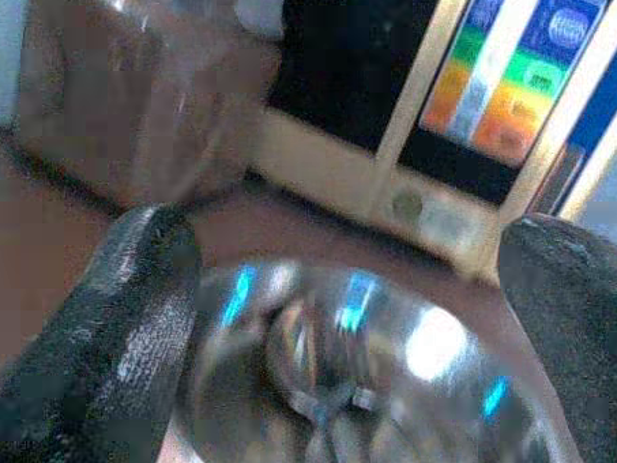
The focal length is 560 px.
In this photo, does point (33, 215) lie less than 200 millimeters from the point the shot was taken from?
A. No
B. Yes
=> A. No
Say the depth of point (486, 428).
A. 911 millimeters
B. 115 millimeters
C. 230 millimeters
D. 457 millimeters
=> C. 230 millimeters
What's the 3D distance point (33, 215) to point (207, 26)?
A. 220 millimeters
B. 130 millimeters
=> B. 130 millimeters
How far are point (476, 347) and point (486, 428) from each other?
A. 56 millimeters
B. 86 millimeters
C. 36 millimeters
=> C. 36 millimeters
